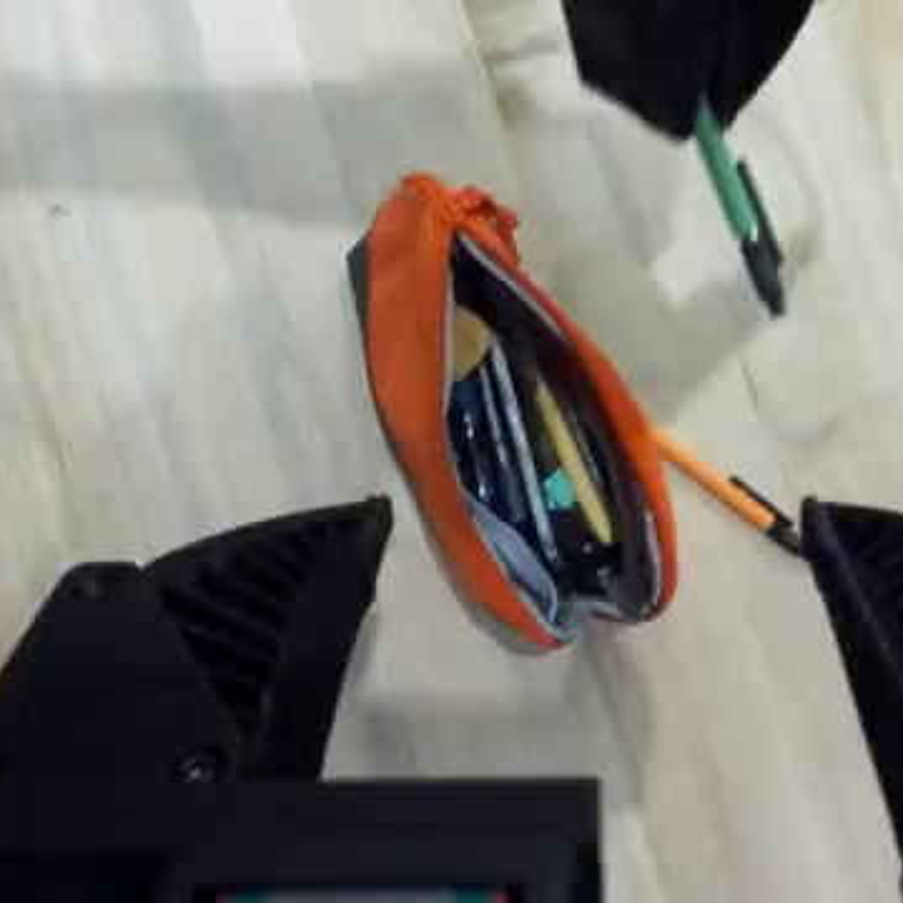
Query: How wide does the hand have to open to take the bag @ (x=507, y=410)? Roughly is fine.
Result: approx. 102mm
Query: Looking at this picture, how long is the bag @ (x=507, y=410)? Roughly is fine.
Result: approx. 221mm
